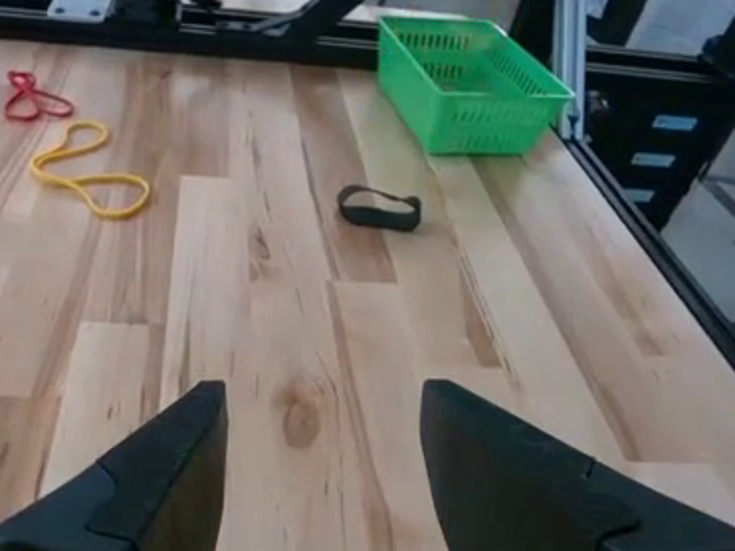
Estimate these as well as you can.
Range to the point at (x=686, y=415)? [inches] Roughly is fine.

14 in

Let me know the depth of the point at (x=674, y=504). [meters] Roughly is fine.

0.07 m

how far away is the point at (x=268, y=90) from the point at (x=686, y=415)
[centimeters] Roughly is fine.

39 cm

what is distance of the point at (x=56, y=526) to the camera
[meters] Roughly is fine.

0.05 m

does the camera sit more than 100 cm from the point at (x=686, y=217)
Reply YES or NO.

YES

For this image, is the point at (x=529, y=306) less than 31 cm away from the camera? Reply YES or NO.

NO

